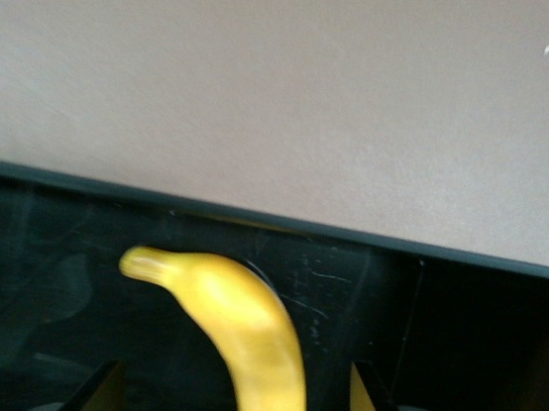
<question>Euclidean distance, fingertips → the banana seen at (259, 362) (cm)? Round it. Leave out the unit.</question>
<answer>2</answer>
